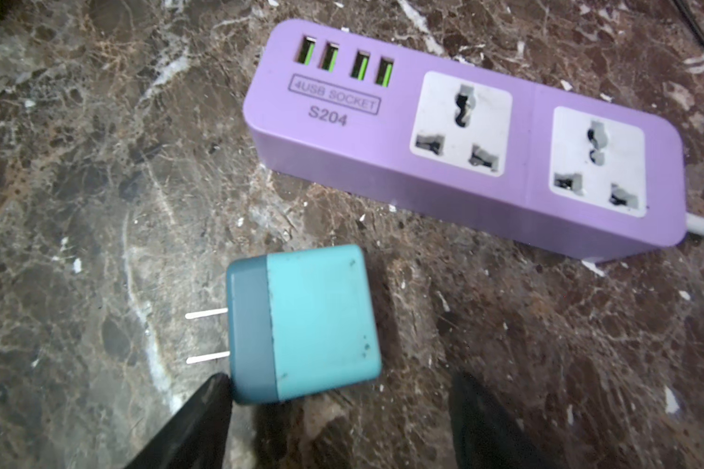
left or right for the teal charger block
Left

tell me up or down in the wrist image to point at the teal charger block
Up

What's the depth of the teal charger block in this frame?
98 mm

